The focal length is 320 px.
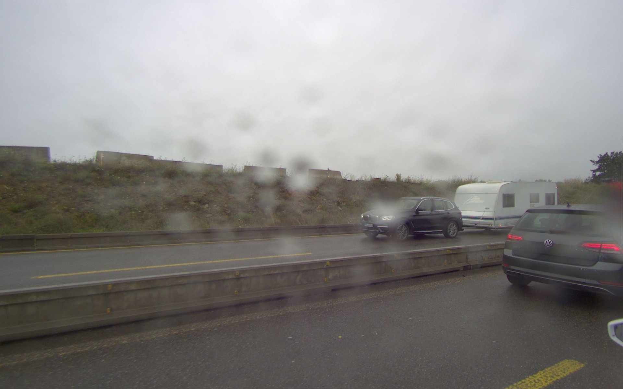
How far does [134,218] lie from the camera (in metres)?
14.8

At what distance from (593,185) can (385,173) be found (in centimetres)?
4609

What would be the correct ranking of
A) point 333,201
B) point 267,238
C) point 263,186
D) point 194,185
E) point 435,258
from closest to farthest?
1. point 435,258
2. point 267,238
3. point 194,185
4. point 263,186
5. point 333,201

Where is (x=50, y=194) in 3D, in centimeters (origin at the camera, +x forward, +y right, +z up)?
(1456, -1200, 11)

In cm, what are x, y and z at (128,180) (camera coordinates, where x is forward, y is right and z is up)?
(1697, -982, 86)

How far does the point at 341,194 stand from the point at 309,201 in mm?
4958

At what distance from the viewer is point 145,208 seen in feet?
52.4

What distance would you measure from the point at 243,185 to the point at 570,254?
1789 cm

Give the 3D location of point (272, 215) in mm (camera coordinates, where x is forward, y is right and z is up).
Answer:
(18045, -2331, -986)

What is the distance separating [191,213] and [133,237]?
6.49 metres

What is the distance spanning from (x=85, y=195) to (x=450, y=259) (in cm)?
1637

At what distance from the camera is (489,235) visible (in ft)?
16.7

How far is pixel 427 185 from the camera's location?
1265 inches

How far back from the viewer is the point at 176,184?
59.5 ft

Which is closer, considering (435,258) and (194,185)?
(435,258)

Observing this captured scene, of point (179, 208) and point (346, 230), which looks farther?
point (179, 208)

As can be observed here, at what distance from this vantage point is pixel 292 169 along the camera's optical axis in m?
23.9

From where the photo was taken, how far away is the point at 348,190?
26918mm

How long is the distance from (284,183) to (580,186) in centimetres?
5230

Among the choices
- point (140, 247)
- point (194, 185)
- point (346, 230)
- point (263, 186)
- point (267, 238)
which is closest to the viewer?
point (140, 247)

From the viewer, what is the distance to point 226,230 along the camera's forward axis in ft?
38.8

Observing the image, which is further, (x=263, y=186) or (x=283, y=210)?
(x=263, y=186)

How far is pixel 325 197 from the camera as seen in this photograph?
76.9 feet
